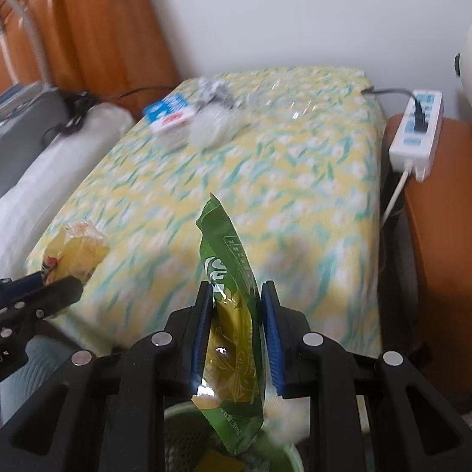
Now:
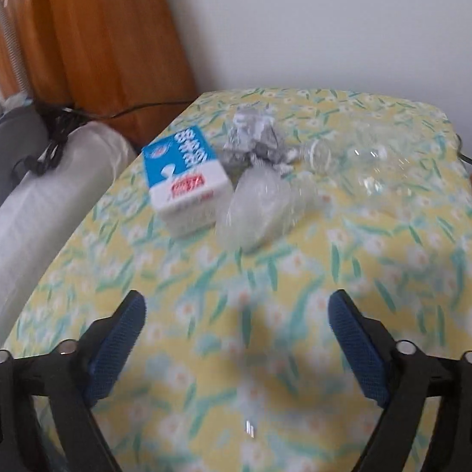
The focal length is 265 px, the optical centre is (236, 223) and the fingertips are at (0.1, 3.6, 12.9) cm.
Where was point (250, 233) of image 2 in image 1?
[207, 138]
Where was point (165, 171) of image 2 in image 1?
[159, 115]
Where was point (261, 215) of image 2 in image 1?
[213, 127]
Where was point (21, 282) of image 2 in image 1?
[54, 203]
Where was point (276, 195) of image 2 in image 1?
[220, 114]
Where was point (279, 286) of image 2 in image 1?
[225, 162]
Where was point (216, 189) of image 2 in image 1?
[189, 118]
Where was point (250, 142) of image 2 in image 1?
[210, 95]
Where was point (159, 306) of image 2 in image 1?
[153, 185]
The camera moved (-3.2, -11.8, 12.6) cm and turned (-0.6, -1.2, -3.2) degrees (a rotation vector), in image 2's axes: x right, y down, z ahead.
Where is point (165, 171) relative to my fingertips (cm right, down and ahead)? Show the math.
Same point in image 1: (159, 115)
Lens distortion: too large to triangulate
Depth ≈ 22.1 cm
Right of the camera ≈ -6.2 cm
Down from the camera ≈ -4.5 cm
From the fingertips = (right, down, depth) − fingertips = (-6.2, -4.5, 22.1) − (0.1, 3.6, 12.9) = (-6.3, -8.1, 9.2) cm
If I closed now, would that point be between the fingertips? no
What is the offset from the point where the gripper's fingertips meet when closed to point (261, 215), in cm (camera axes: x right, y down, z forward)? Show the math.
Same point in image 1: (213, 127)
Lens distortion: too large to triangulate
Depth ≈ 18.2 cm
Right of the camera = (x − centre x) × depth / focal length = (261 − 236) × 18.2 / 265 = 1.7 cm
Down from the camera = (y − centre y) × depth / focal length = (215 − 223) × 18.2 / 265 = -0.5 cm
From the fingertips = (right, down, depth) − fingertips = (1.7, -0.5, 18.2) − (0.1, 3.6, 12.9) = (1.6, -4.1, 5.3) cm
If I closed now, would that point be between the fingertips? no
